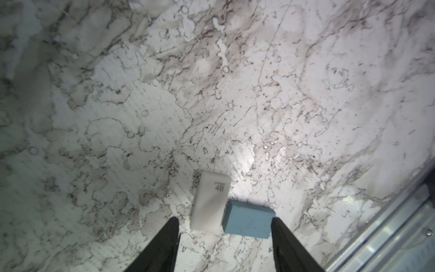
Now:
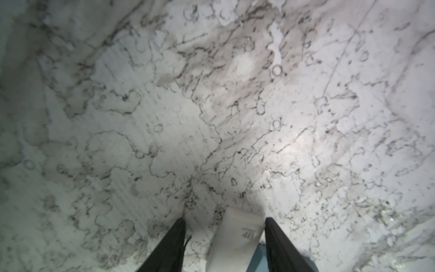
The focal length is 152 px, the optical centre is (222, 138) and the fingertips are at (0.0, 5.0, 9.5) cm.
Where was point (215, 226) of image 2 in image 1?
[194, 189]
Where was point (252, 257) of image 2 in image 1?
[223, 212]
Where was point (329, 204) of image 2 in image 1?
[275, 161]
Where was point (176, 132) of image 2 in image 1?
[158, 115]
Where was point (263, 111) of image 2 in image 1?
[220, 97]
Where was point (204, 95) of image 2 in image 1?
[178, 87]
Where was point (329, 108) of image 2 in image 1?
[263, 92]
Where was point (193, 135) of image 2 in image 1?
[171, 117]
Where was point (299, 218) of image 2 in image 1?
[256, 174]
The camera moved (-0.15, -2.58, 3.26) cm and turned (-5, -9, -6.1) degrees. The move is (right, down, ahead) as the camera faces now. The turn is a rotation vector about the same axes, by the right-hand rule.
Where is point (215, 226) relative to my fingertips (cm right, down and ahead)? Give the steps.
In image 1: (194, 189)
Lens distortion: small
With the camera's turn undone = (194, 189) rotated by (5, 9, 6.1) degrees = (214, 172)
Parallax in y = 172 - 226 = -54 px
Pixels from centre = 172 - 138 = 34 px
Depth = (focal length * move down - pixels from centre * move ahead) / parallax = (152 * (-2.58) - 34 * 3.26) / (-54) = (-392.16 - 110.84) / (-54) = -503 / (-54) = 9.3 cm
Right of the camera: about -0.4 cm
Down from the camera: about 5.0 cm
From the fingertips = (right, down, depth) - fingertips = (-0.4, 5.0, 9.3) - (0.0, 5.0, 9.5) = (-0.4, 0.0, -0.2) cm
Between the fingers? yes
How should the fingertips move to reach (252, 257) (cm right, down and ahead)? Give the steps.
In image 1: (223, 212)
Lens distortion: small
With the camera's turn undone = (223, 212) rotated by (5, 9, 6.1) degrees = (240, 198)
Parallax in y = 198 - 257 = -59 px
Pixels from centre = 198 - 138 = 60 px
Depth = (focal length * move down - pixels from centre * move ahead) / parallax = (152 * (-2.58) - 60 * 3.26) / (-59) = (-392.16 - 195.6) / (-59) = -587.76 / (-59) = 10.0 cm
Right of the camera: about 1.9 cm
Down from the camera: about 7.3 cm
From the fingertips = (right, down, depth) - fingertips = (1.9, 7.3, 10.0) - (0.0, 5.0, 9.5) = (1.9, 2.3, 0.5) cm
Between the fingers? no
